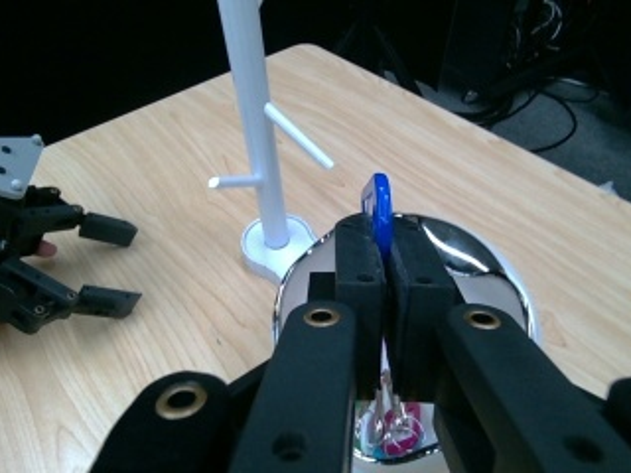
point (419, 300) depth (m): 0.08
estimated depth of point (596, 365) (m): 0.27
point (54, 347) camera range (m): 0.32
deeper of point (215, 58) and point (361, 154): point (215, 58)
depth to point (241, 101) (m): 0.25
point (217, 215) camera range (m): 0.39
